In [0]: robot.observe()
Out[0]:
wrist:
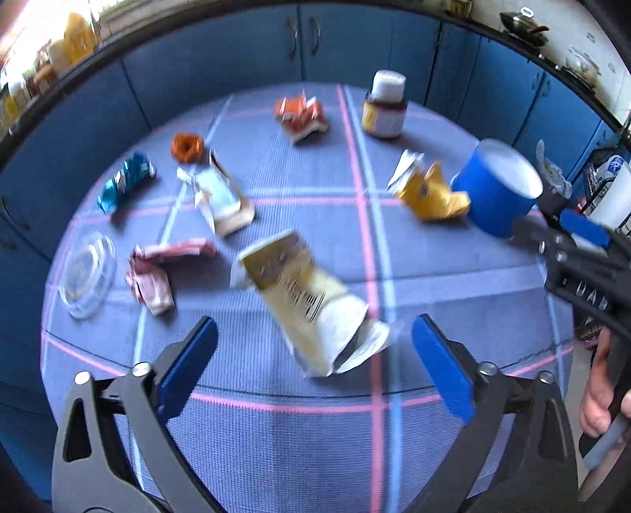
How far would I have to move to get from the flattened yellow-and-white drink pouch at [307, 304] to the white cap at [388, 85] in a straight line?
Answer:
202 mm
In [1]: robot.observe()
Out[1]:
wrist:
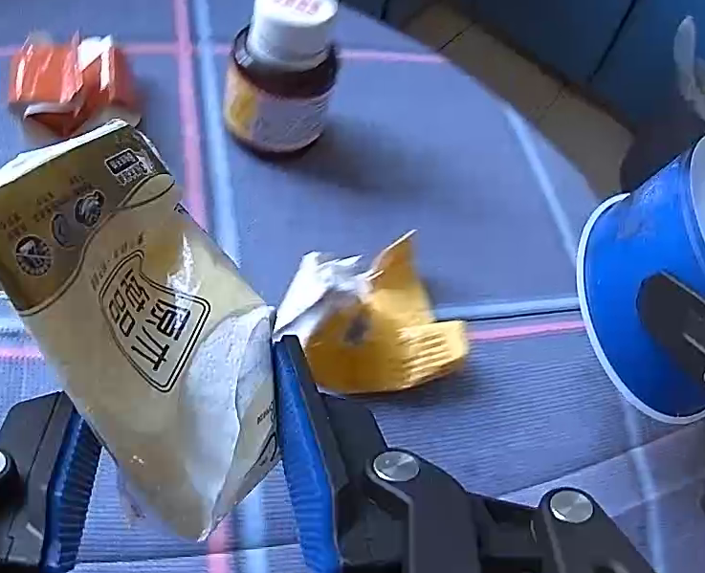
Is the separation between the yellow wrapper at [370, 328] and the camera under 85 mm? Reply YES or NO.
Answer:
NO
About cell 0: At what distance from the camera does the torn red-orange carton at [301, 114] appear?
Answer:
211 mm
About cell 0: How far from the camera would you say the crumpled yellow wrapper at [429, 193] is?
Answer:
172 mm
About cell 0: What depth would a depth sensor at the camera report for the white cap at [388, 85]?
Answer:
178 mm
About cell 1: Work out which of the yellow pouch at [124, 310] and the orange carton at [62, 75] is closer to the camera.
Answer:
the yellow pouch
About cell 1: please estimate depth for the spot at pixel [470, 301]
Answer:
237 mm
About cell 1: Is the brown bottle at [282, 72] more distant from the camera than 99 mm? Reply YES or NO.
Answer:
YES
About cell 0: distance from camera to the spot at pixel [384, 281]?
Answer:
155 mm
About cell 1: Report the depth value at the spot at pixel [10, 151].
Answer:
213 mm
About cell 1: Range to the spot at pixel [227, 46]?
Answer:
276 mm
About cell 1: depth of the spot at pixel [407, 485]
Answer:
80 mm
